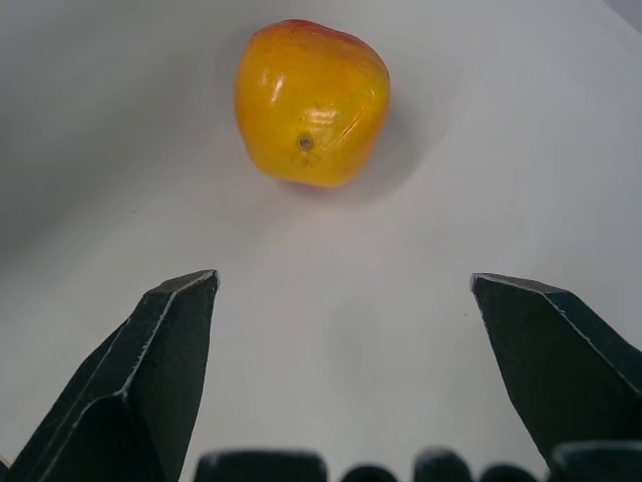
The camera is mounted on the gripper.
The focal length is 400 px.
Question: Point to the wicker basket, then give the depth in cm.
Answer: I can't find the wicker basket in this picture.

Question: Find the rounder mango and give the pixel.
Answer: column 310, row 101

